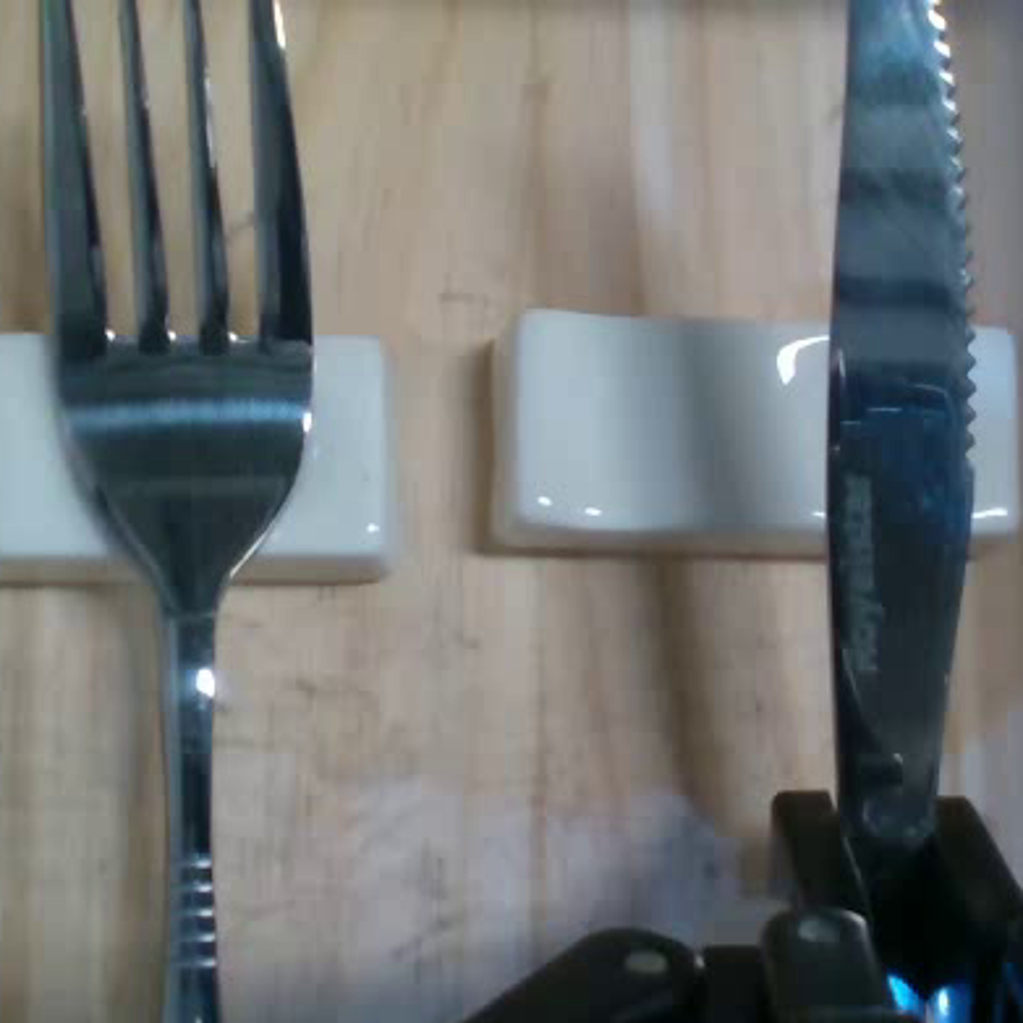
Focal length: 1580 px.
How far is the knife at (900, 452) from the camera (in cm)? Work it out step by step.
Real size ≈ 1.5 cm
Edges: (828, 452), (969, 452)
Size in pixels = 969 − 828 = 141 px
Depth = focal length × real size / size in pixels = 1580 × 1.5 / 141 = 16.8 cm
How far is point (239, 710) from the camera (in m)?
0.227
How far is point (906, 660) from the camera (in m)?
0.174
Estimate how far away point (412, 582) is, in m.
0.233
